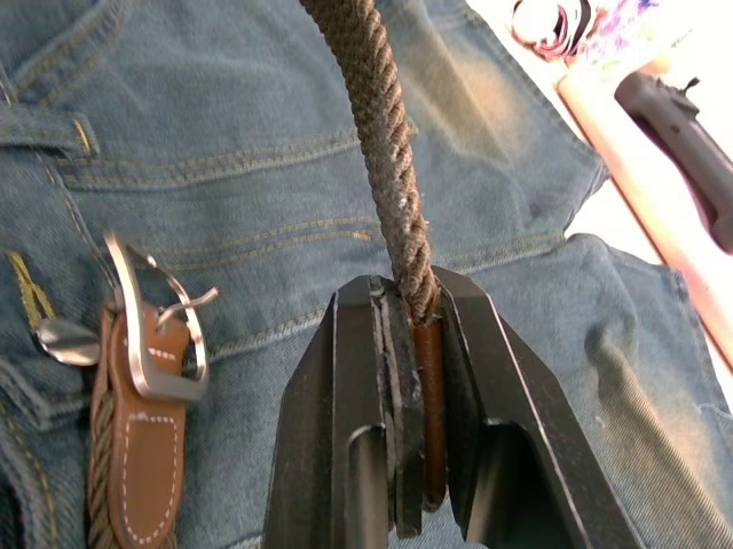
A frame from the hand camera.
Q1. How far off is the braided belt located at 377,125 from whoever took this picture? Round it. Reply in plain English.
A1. Measured from the camera, the braided belt located at 377,125 is 0.08 meters away.

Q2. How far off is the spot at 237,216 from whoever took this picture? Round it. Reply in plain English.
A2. Measured from the camera, the spot at 237,216 is 0.18 meters away.

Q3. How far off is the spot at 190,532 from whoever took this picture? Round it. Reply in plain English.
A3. Measured from the camera, the spot at 190,532 is 0.12 meters away.

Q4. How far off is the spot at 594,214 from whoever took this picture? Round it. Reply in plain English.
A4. Measured from the camera, the spot at 594,214 is 0.37 meters away.

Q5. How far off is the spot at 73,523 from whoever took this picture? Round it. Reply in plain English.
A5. Measured from the camera, the spot at 73,523 is 0.10 meters away.

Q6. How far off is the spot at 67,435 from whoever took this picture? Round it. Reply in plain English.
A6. Measured from the camera, the spot at 67,435 is 0.11 meters away.

